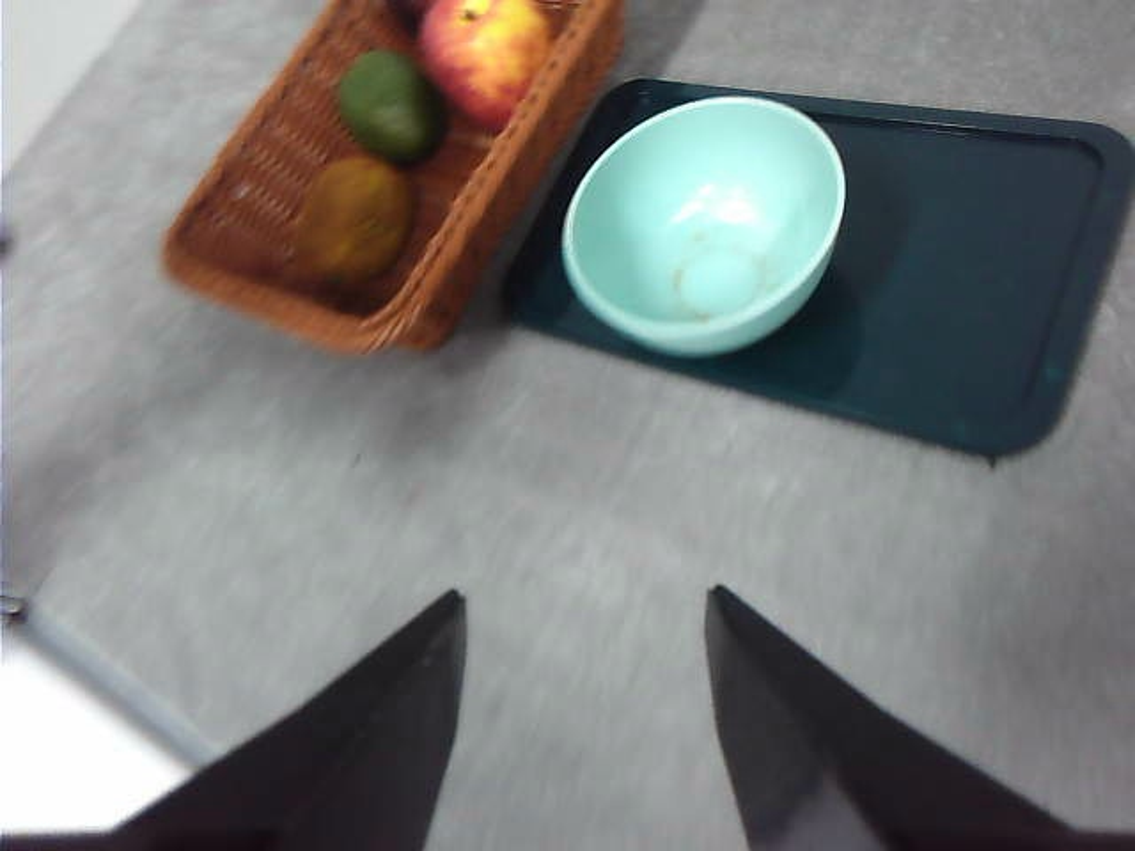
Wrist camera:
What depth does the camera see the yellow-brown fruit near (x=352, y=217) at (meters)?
0.441

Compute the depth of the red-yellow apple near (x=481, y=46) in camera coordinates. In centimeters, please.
41.8

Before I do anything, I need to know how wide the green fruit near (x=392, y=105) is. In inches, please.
2.5

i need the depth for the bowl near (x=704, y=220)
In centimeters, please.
39.6

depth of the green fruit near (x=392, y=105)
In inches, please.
17.8

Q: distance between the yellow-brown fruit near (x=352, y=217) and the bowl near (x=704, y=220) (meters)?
0.193

